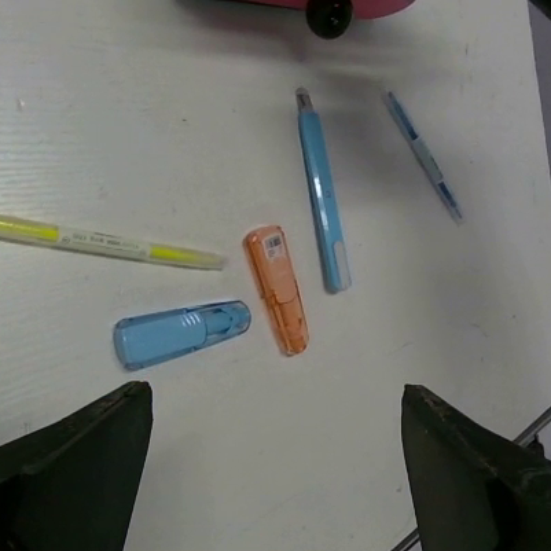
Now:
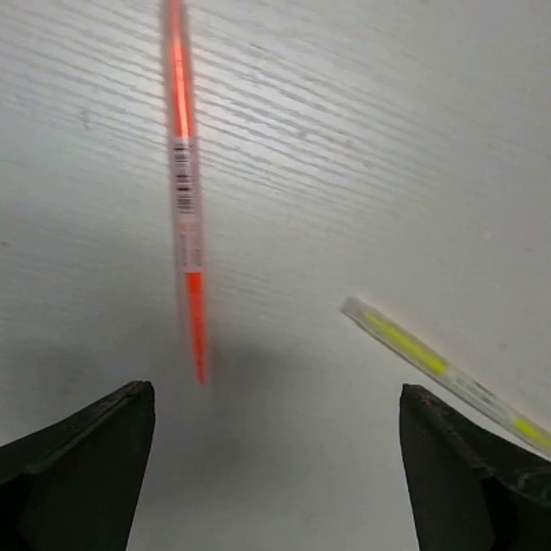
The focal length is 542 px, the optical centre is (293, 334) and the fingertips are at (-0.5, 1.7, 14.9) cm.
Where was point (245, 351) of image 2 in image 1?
out of view
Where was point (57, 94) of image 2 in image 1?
out of view
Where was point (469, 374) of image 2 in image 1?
[84, 228]
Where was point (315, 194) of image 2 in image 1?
out of view
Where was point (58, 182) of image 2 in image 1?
out of view
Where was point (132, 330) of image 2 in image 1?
out of view
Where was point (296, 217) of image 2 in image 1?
out of view
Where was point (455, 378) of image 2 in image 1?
[72, 236]
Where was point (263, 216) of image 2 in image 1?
out of view
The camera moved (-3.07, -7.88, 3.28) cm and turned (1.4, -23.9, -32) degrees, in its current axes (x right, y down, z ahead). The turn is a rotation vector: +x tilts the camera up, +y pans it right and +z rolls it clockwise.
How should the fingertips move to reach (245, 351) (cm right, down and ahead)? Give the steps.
Same point in image 1: out of view, so can't triangulate
Estimated depth: about 22.3 cm
Right of the camera = (x - centre x) * depth / focal length = (245 - 293) * 22.3 / 542 = -2.0 cm
Down from the camera = (y - centre y) * depth / focal length = (351 - 334) * 22.3 / 542 = 0.7 cm
From the fingertips = (right, down, depth) - fingertips = (-2.0, 0.7, 22.3) - (-0.5, 1.7, 14.9) = (-1.5, -1.0, 7.4) cm
Would closing now pinch that exact spot? no
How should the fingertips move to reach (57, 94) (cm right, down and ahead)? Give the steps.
Same point in image 1: out of view, so can't triangulate
Estimated depth: about 18.4 cm
Right of the camera: about -8.1 cm
Down from the camera: about -8.3 cm
From the fingertips = (right, down, depth) - fingertips = (-8.1, -8.3, 18.4) - (-0.5, 1.7, 14.9) = (-7.6, -10.0, 3.5) cm
Would closing now pinch that exact spot? no
